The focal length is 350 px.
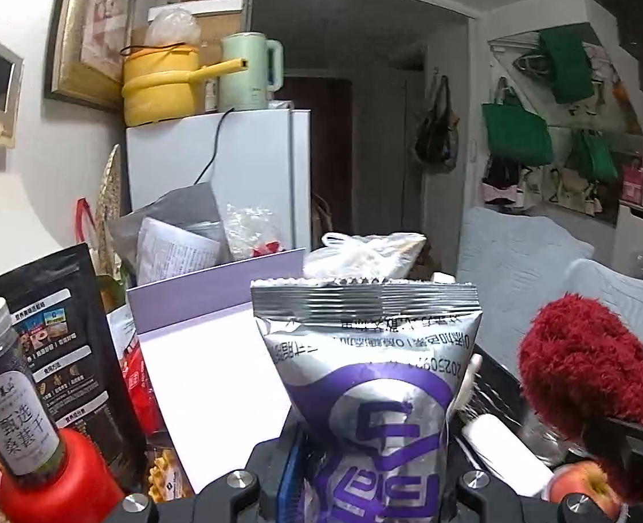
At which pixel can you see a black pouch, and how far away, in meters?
(68, 334), 0.249 meters

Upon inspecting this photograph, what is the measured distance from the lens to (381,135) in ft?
10.71

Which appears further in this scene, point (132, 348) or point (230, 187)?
point (230, 187)

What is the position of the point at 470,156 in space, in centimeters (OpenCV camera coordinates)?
(80.3, -61.1, 177.4)

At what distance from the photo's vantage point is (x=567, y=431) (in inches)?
4.06

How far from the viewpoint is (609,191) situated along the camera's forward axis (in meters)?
1.84

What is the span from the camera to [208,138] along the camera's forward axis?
2.836ft

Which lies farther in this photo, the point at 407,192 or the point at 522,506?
the point at 407,192

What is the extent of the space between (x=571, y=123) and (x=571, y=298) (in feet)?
8.32

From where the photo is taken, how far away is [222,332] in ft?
1.24

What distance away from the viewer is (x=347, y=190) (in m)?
3.89

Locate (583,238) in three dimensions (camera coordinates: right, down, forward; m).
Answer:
(1.605, -0.216, 1.752)

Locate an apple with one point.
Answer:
[581,483]

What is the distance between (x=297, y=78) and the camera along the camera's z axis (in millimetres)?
3437

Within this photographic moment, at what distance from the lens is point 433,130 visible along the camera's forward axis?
2.08 m

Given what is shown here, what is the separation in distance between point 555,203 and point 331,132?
2429mm

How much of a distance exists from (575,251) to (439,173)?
1671 millimetres

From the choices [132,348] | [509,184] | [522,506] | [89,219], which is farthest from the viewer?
[509,184]

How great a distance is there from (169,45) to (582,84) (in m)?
2.24

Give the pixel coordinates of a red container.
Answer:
[63,500]
